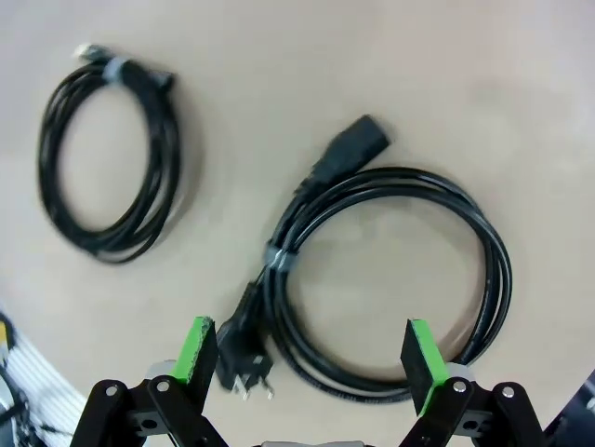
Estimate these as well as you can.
The z-distance from the camera to the thinner coil at 165,178 is 20.2 centimetres.
The distance between the lens and the spot at 31,252 is 25.1 centimetres.
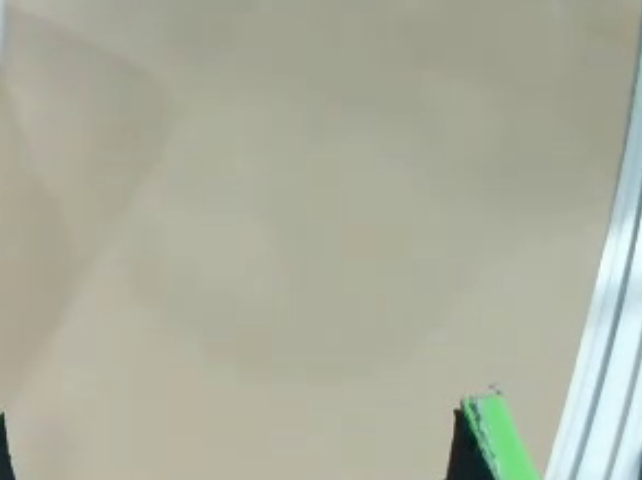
The z-distance from the camera to the spot at 268,77 is 46.5 centimetres.
The distance between the lens and the spot at 274,459 is 37.9 centimetres.
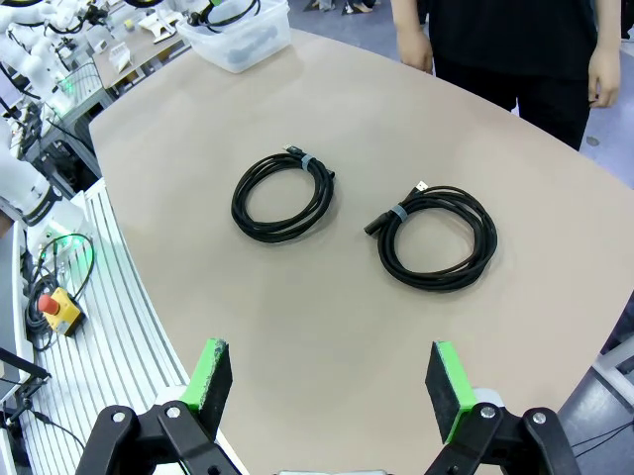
The z-distance from the camera to the bench at 249,328 is 40.4 centimetres.
The distance between the lens and the larger coil at 284,196 is 50.0 centimetres.
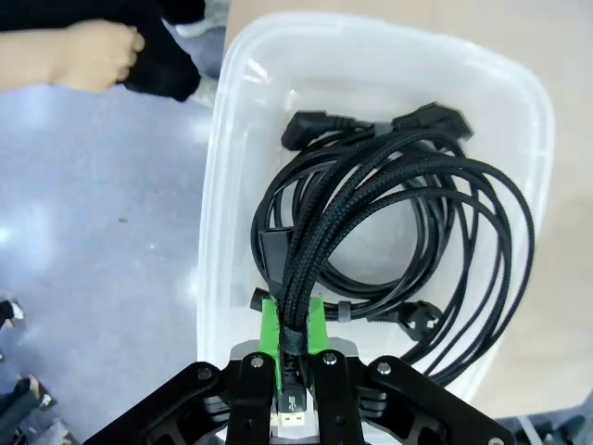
The z-distance from the camera to the spot at 181,272 is 132.5 centimetres.
The distance between the lens and the bin at 223,185 is 19.7 centimetres.
